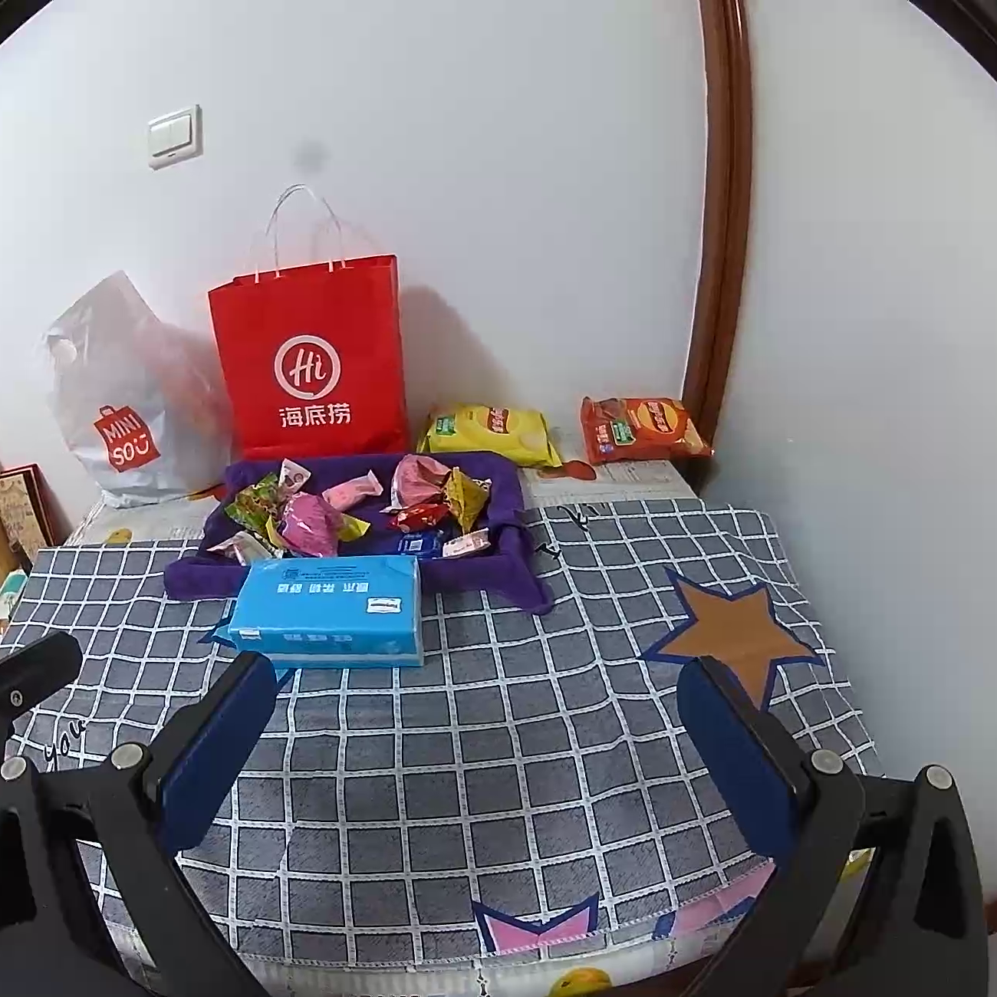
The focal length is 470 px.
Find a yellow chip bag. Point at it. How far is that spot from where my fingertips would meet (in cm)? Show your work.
Where the fingertips would meet: pixel (482, 652), depth ~ 12.9 cm
Yellow chip bag: pixel (516, 434), depth ~ 63.5 cm
Forward = object depth - fingertip depth = 63.5 - 12.9 = 50.6 cm
Right of the fingertips ~ 5.0 cm
Down from the fingertips ~ -15.5 cm
Straight-line distance = sqrt(forward**2 + right**2 + down**2) = sqrt(50.6**2 + 5.0**2 + (-15.5)**2) = 53.2 cm
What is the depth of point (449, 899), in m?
0.23
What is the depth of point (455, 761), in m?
0.31
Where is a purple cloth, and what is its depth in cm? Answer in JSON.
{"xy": [197, 576], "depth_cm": 41.0}
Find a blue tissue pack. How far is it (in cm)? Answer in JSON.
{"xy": [304, 610], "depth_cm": 35.2}
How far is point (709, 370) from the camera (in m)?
0.68
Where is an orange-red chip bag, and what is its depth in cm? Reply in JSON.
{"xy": [619, 427], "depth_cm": 65.6}
